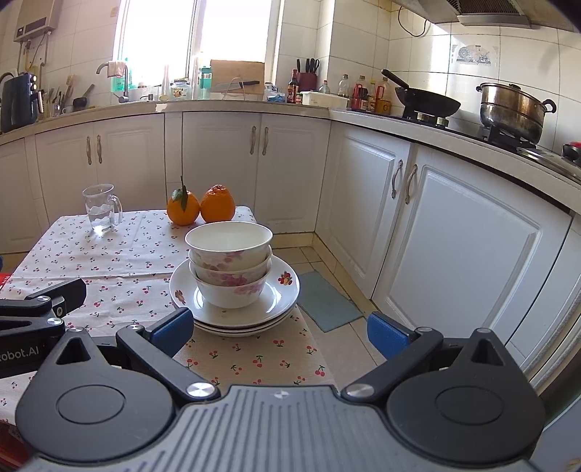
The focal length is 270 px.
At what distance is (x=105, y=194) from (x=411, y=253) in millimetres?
920

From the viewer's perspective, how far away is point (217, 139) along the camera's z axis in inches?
47.04

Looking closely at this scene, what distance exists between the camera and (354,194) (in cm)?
117.8

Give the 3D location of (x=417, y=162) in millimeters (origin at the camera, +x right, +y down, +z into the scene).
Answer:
(450, -288, 786)

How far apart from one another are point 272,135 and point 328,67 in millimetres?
625

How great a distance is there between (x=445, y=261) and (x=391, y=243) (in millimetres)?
272

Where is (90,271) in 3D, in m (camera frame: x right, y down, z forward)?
(-0.349, 0.040, 0.404)

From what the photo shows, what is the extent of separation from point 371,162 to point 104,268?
99.2 cm

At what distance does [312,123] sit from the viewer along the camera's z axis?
127.2 centimetres

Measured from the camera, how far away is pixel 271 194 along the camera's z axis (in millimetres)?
1425

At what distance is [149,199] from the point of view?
4.069 ft

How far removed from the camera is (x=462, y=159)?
1.973ft

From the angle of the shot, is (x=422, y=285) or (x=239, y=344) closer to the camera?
(x=239, y=344)

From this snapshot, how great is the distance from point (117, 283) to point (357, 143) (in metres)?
1.073

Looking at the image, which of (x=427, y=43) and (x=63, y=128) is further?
(x=427, y=43)

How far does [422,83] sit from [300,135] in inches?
31.66

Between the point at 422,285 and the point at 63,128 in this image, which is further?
the point at 63,128

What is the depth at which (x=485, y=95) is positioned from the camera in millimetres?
608

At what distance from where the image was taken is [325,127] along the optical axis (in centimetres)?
130.0

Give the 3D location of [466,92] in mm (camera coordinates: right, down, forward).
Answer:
(892, -755, 908)

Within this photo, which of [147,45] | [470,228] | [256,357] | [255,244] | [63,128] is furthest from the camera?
[147,45]

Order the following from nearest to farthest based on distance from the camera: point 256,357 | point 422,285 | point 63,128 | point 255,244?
point 256,357
point 255,244
point 422,285
point 63,128

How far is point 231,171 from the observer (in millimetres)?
1299
